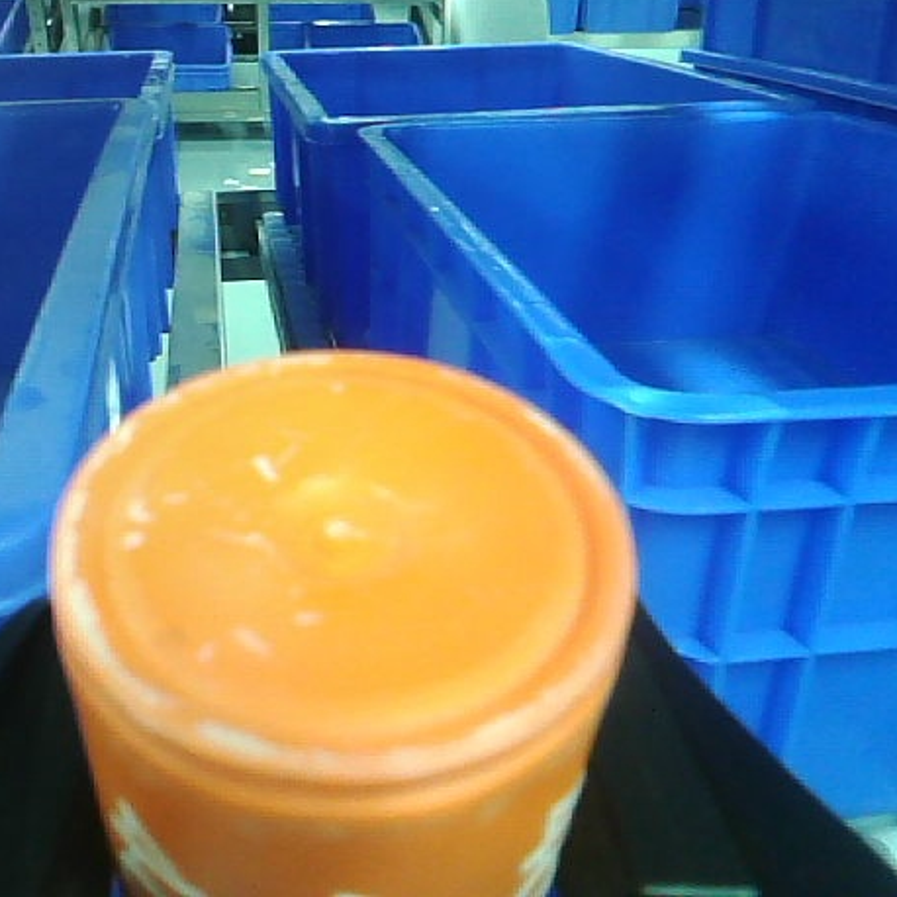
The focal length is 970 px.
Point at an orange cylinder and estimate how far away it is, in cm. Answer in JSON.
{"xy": [339, 563], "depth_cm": 7.9}
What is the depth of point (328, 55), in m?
0.914
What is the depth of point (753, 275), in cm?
65.4
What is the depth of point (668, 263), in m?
0.645
